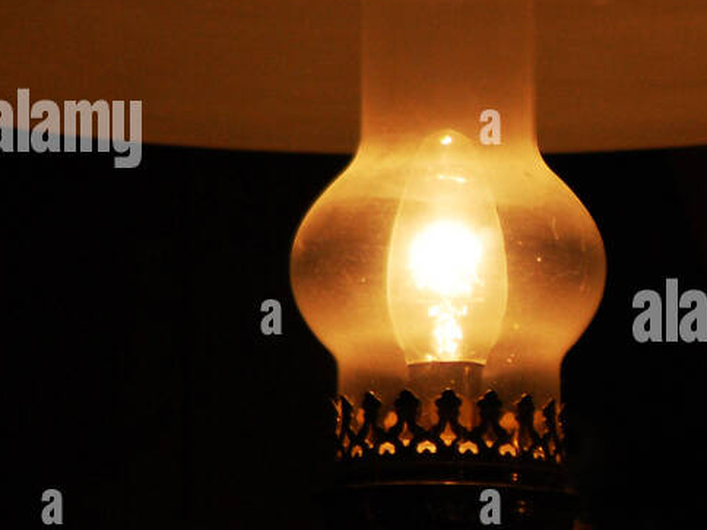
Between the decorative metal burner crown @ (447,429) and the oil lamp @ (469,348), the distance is 0.03 m.
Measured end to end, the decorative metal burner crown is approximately 0.07 m.
